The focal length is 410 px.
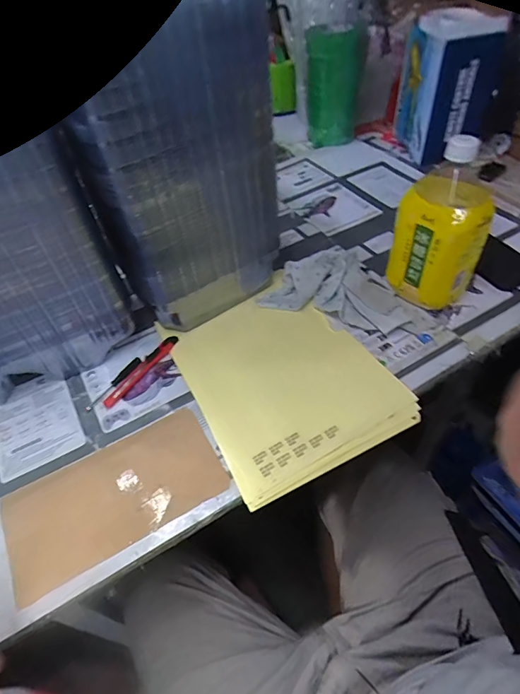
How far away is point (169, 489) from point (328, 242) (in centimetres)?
45.5

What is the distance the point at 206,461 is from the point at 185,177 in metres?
0.293

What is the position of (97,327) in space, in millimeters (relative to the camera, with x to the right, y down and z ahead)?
(-191, -23, 488)

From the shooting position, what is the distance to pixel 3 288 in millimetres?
402

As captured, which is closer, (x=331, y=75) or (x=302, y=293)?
(x=302, y=293)

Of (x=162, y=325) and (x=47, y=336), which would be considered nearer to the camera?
(x=47, y=336)

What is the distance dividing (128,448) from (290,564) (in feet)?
2.211

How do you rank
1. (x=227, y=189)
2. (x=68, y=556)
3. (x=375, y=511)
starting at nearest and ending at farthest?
(x=68, y=556) → (x=227, y=189) → (x=375, y=511)

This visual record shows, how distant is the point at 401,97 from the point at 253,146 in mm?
596

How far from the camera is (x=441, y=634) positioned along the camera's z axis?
42.8 centimetres

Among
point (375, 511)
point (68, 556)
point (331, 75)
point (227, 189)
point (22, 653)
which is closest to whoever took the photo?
point (68, 556)

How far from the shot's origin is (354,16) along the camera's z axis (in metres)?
0.839

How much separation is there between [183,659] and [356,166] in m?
0.862

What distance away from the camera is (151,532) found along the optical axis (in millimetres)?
390

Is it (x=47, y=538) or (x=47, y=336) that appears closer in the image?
(x=47, y=538)

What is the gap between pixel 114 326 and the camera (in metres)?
0.499

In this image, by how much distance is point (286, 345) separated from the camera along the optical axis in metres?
0.532

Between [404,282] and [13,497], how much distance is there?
52.0cm

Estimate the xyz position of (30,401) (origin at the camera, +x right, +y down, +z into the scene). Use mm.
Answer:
(-278, 66, 502)

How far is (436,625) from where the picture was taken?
434mm

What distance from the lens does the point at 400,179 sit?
78.1 cm

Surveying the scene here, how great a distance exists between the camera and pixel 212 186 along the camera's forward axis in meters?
0.447

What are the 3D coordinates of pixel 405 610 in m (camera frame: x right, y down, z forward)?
(0.165, 0.298, 0.469)
